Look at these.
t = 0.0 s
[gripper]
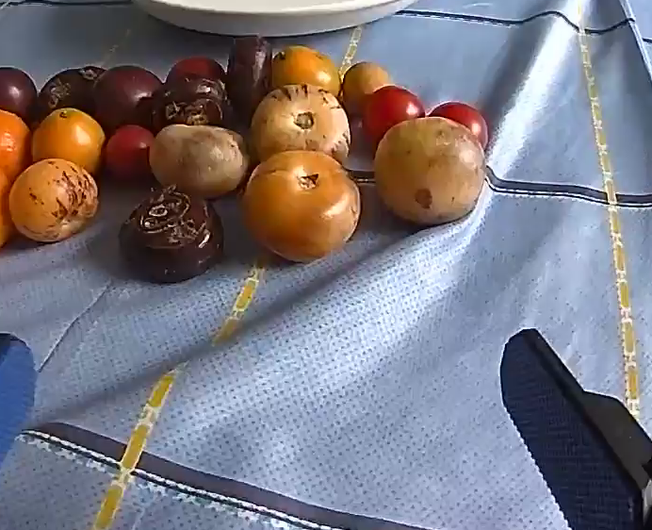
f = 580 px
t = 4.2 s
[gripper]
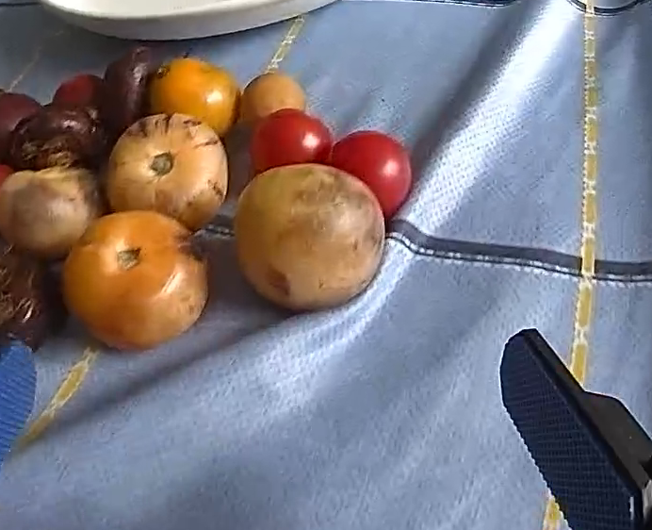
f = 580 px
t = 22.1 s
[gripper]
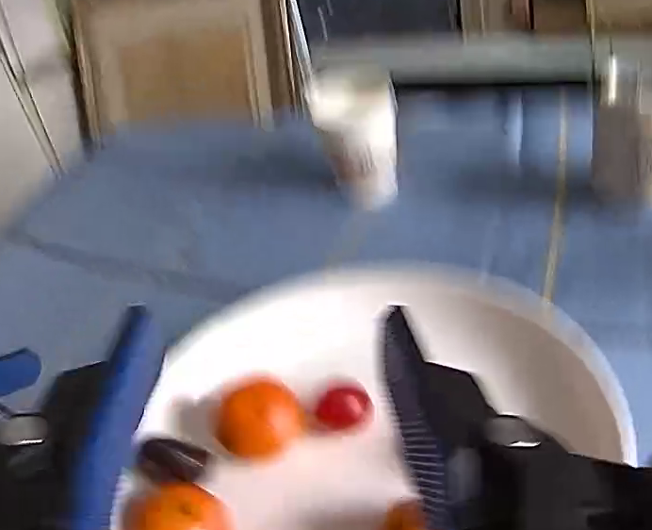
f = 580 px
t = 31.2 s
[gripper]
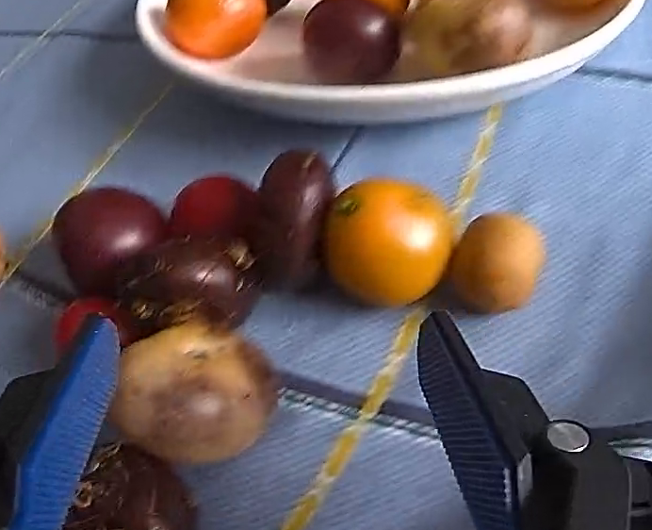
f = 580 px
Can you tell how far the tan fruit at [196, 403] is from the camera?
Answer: roughly 13.2 centimetres
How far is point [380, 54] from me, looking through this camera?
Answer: roughly 20.9 centimetres
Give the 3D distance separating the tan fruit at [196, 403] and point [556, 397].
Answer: roughly 9.2 centimetres
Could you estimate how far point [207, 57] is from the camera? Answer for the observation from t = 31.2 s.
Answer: roughly 24.3 centimetres
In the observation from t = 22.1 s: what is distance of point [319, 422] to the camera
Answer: roughly 30.6 centimetres
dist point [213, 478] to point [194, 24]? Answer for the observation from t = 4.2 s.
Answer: roughly 19.6 centimetres
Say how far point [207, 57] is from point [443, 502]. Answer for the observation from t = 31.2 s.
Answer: roughly 20.4 centimetres
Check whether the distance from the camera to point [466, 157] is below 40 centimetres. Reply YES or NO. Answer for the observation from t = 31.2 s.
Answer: YES
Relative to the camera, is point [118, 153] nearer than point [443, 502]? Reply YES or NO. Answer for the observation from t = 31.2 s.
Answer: NO
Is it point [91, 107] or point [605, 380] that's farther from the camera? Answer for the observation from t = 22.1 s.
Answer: point [91, 107]
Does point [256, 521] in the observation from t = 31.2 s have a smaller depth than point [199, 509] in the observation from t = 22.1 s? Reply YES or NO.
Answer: YES
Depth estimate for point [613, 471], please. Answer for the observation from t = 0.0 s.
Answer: roughly 7.4 centimetres
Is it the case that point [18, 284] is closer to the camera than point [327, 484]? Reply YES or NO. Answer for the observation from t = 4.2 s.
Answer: NO
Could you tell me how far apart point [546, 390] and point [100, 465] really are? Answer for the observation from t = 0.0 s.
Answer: roughly 12.7 centimetres
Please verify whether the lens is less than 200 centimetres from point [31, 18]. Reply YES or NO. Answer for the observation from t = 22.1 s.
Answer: YES
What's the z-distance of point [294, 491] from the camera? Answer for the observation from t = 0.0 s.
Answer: roughly 16.1 centimetres
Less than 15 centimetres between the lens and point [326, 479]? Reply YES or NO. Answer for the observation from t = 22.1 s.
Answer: NO
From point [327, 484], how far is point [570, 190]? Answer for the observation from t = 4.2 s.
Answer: roughly 13.1 centimetres
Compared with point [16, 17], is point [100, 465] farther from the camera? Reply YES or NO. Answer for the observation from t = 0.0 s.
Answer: NO
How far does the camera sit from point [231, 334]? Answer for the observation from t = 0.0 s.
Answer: roughly 20.0 centimetres
